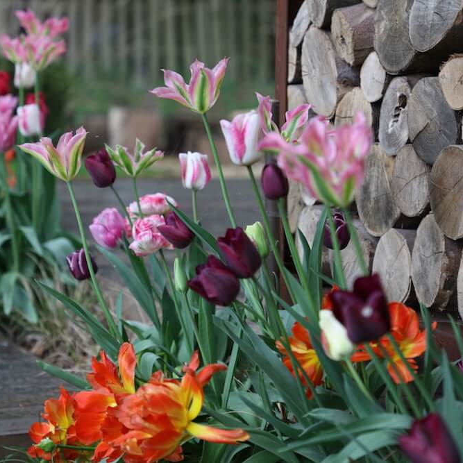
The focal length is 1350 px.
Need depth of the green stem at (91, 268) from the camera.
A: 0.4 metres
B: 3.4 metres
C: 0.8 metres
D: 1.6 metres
D

